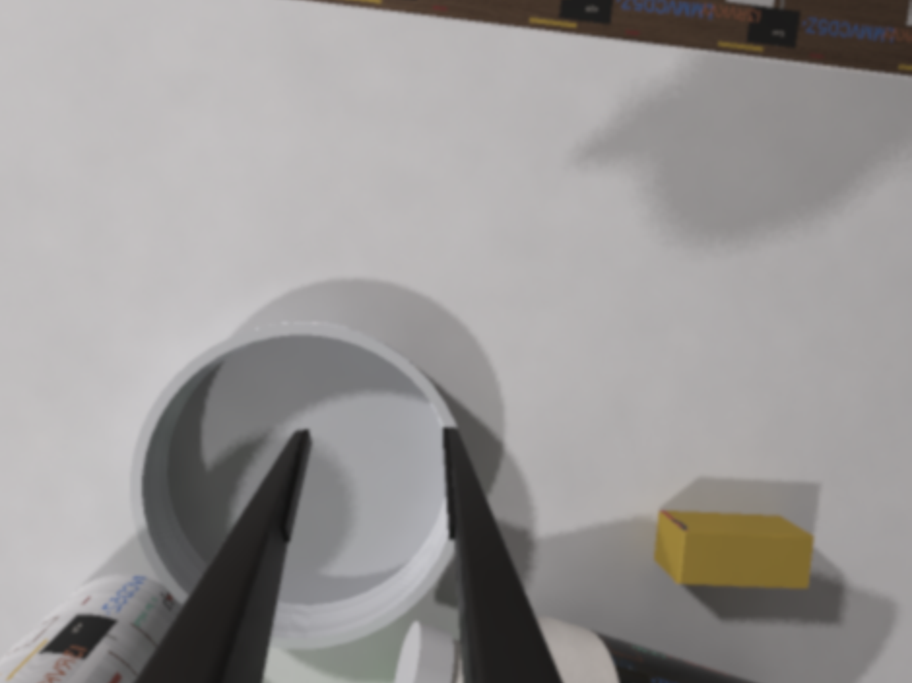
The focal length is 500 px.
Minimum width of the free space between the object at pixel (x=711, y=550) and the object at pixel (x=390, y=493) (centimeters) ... 8.9
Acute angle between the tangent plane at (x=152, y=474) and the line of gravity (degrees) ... 4
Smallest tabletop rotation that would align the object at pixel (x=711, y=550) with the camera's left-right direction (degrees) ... 4
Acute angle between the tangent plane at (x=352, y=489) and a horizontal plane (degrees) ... 0
